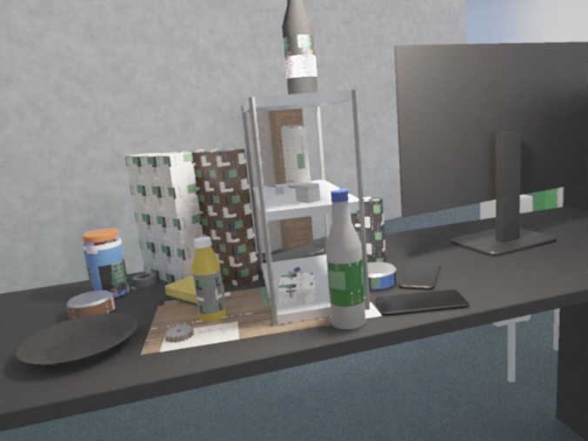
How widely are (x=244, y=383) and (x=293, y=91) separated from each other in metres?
1.591

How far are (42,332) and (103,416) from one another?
4.496 feet

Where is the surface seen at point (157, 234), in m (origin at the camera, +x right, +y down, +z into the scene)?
(-0.319, 0.032, 1.114)

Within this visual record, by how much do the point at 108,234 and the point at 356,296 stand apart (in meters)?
0.566

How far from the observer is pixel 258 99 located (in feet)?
2.466

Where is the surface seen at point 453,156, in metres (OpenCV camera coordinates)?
(0.374, -0.150, 1.075)

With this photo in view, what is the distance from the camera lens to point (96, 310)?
3.080 feet

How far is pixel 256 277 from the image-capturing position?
3.535 ft

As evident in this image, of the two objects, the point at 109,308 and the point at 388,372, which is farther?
the point at 388,372

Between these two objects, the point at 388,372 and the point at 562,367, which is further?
the point at 388,372

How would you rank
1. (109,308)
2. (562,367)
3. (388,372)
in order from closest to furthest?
(109,308), (562,367), (388,372)

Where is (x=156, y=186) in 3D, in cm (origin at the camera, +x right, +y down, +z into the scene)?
(-30.8, -7.6, 106.9)

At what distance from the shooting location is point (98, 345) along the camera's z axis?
81.8 centimetres

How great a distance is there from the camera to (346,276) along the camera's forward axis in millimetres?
762

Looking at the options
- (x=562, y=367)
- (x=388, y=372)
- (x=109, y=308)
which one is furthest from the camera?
(x=388, y=372)

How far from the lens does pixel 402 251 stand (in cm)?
118.4

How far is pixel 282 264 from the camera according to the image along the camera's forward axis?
3.657 feet

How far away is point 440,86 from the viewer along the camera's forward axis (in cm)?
103.1

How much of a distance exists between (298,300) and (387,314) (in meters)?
0.164

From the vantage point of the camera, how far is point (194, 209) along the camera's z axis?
1062 mm

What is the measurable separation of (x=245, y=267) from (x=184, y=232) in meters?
0.155

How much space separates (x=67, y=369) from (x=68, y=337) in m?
0.120
